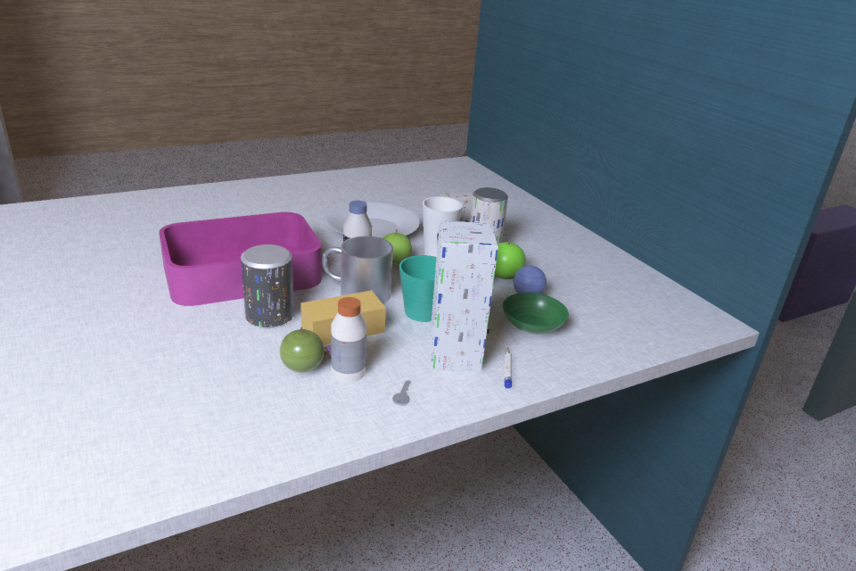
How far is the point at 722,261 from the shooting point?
44.80 inches

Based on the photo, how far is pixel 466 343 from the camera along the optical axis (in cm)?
92.2

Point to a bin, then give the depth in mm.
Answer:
(230, 246), 1207 mm

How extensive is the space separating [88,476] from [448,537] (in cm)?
95.6

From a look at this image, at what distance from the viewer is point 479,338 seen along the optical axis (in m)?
0.92

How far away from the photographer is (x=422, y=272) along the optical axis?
108.2 centimetres

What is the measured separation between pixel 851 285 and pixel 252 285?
2.51 meters

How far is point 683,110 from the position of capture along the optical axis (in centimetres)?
115.5

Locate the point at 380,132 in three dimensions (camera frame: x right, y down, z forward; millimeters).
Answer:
(-307, -985, 4255)

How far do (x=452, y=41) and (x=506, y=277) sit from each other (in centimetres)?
346.0

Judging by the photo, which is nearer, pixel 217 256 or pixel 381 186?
pixel 217 256

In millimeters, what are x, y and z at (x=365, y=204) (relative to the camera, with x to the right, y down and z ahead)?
(-106, -136, 1112)

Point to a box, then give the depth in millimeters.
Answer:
(462, 294), 883 millimeters

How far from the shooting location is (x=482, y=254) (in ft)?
2.80

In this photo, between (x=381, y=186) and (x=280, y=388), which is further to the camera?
(x=381, y=186)

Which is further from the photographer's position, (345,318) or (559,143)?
(559,143)

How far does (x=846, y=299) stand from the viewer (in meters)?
2.62

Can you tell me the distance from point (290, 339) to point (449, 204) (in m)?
0.46

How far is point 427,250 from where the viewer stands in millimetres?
1222
